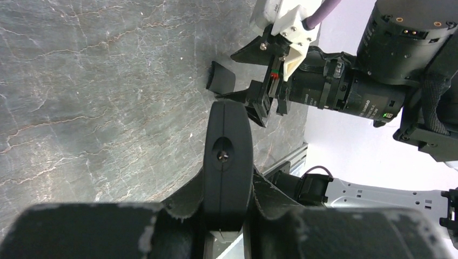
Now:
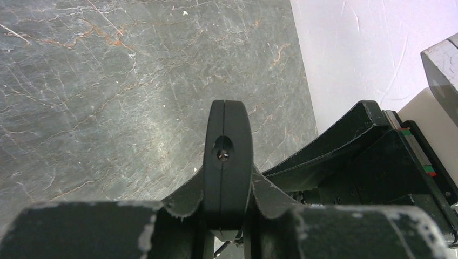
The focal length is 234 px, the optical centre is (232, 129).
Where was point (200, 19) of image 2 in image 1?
out of view
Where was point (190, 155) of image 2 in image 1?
[191, 119]
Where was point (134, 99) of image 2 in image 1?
[154, 40]
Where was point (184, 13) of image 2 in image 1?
out of view
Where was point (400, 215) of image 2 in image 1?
on the gripper
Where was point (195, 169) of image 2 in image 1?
[191, 135]
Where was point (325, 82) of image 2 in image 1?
hidden
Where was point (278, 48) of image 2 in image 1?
hidden
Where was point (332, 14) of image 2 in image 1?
[360, 22]
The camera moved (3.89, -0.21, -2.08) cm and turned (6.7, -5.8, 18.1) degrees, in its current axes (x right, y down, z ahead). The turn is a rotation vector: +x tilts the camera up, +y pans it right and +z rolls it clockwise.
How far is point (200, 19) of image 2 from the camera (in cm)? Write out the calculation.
In image 1: out of view, so can't triangulate
Depth ≈ 37.4 cm
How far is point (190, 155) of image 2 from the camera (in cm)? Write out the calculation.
In image 1: (191, 119)
Lens distortion: small
Corrected for the turn = (191, 119) rotated by (-6.7, 5.8, -18.1) degrees = (218, 155)
Parallax in x = 218 - 190 = 28 px
Pixels from centre = 218 - 232 = -14 px
Depth = (focal length · move right - pixels from centre · move ahead) / parallax = (234 · 3.89 - (-14) · (-2.08)) / 28 = (910.26 - 29.12) / 28 = 881.14 / 28 = 31.5 cm
